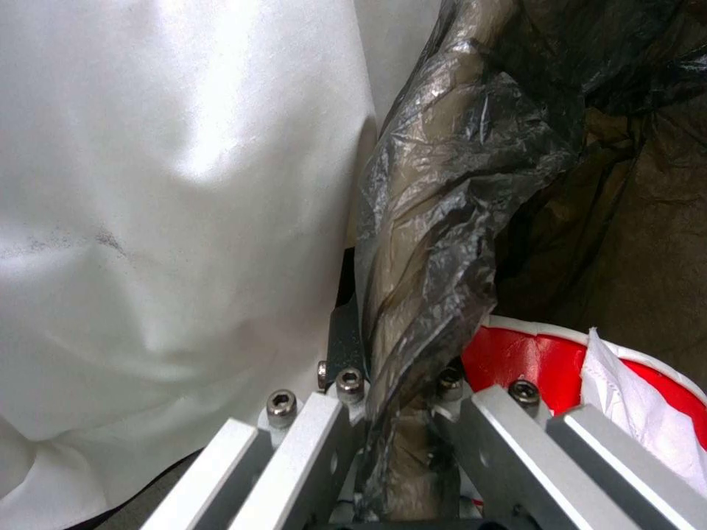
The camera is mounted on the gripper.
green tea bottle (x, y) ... Green tea bottle not visible.
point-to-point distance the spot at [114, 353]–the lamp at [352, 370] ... Not found.
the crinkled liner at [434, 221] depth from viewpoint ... 9.5 centimeters.
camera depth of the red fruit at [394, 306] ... Not in the image.
